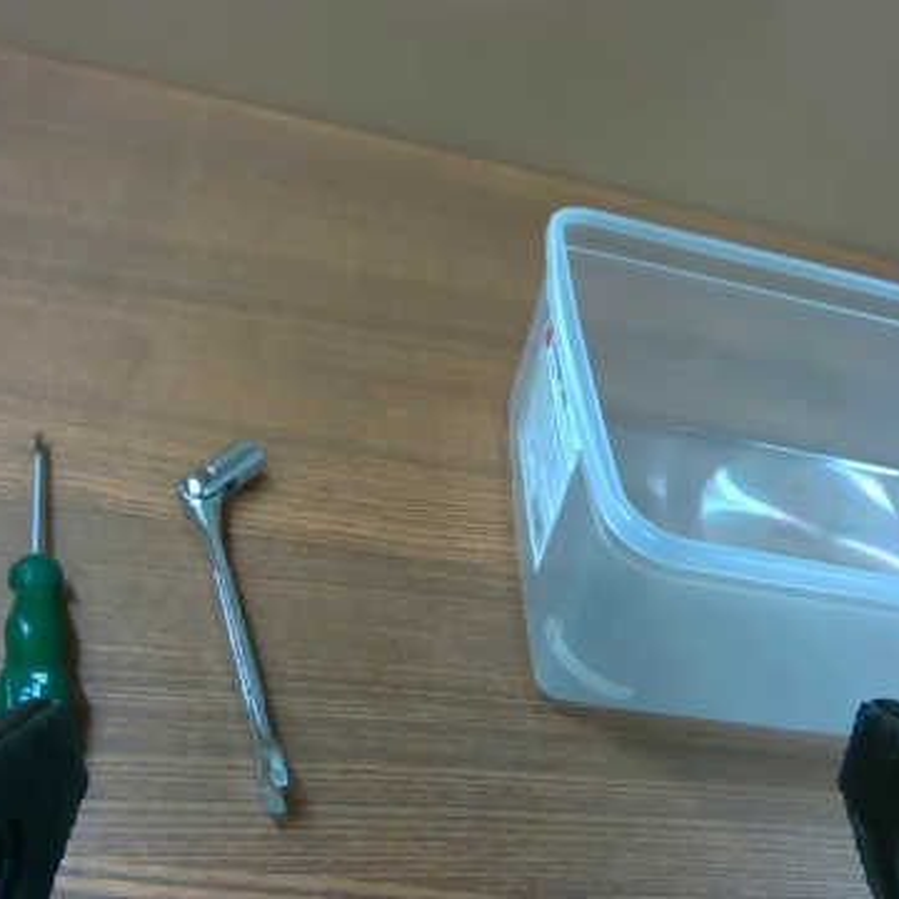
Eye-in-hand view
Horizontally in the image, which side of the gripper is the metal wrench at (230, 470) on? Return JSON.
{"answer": "left"}
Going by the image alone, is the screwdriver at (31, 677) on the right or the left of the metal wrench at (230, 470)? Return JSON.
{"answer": "left"}
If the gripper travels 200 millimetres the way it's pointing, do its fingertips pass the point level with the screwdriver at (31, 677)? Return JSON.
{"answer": true}
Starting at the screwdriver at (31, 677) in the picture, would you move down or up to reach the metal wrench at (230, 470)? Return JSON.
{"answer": "up"}
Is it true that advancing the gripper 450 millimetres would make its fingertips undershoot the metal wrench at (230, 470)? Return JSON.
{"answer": false}
